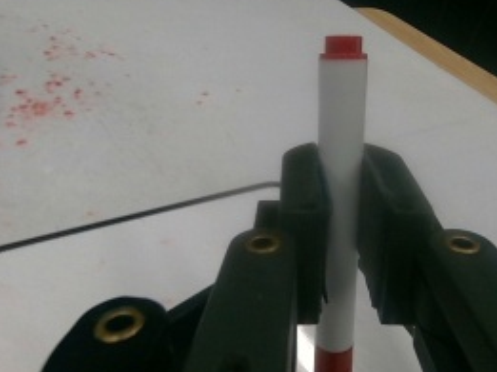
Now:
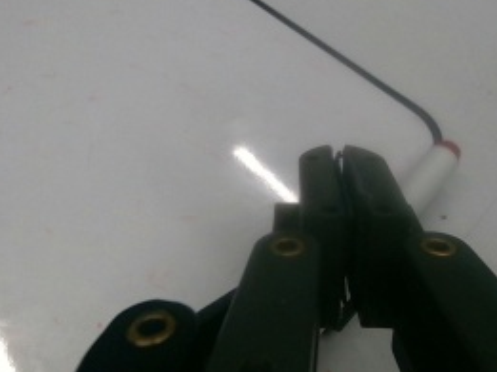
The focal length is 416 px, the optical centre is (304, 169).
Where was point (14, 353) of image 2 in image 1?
out of view
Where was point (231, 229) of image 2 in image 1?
out of view
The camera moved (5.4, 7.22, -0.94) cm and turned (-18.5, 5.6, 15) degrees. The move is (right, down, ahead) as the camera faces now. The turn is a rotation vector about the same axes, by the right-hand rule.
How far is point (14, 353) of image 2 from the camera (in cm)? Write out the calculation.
In image 1: out of view, so can't triangulate
Estimated depth ≈ 10.2 cm
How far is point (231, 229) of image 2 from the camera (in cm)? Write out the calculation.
In image 1: out of view, so can't triangulate
Estimated depth ≈ 12.5 cm
